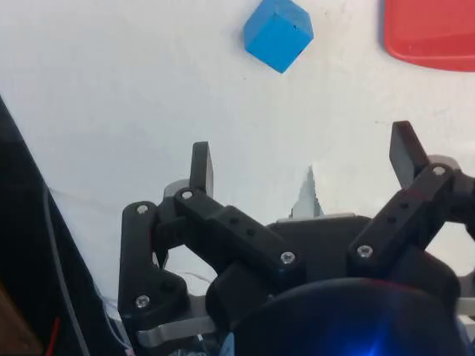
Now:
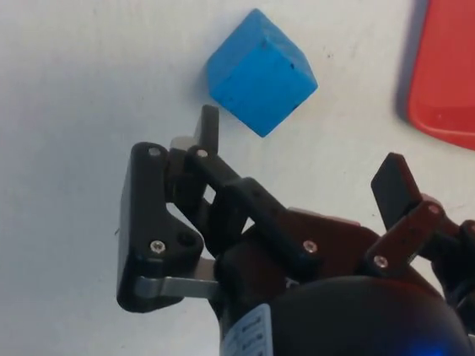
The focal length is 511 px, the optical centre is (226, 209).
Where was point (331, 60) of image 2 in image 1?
[328, 15]
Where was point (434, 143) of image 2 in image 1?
[412, 66]
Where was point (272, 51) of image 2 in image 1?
[280, 19]
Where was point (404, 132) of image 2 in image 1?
[388, 59]
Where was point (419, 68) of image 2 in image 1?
[388, 16]
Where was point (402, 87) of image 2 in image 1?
[381, 28]
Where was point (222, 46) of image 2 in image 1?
[253, 15]
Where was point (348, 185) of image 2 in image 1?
[353, 101]
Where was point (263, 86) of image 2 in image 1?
[277, 41]
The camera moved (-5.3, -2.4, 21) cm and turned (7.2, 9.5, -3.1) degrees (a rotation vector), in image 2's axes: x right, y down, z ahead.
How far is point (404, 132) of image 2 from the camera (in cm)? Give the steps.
In image 1: (388, 59)
Lens distortion: small
Corrected for the turn = (388, 59) rotated by (-7.2, -9.5, 3.1) degrees = (301, 137)
Shift in x = 301 - 404 = -103 px
Pixels from centre = 301 - 226 = 75 px
Depth = (focal length * move right - pixels from centre * move ahead) / shift = (511 * (-5.3) - 75 * 21) / (-103) = (-2708.3 - 1575) / (-103) = -4283.3 / (-103) = 41.6 cm
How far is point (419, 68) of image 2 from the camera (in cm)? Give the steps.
In image 1: (388, 16)
Lens distortion: small
Corrected for the turn = (388, 16) rotated by (-7.2, -9.5, 3.1) degrees = (302, 98)
Shift in x = 302 - 419 = -117 px
Pixels from centre = 302 - 226 = 76 px
Depth = (focal length * move right - pixels from centre * move ahead) / shift = (511 * (-5.3) - 76 * 21) / (-117) = (-2708.3 - 1596) / (-117) = -4304.3 / (-117) = 36.8 cm
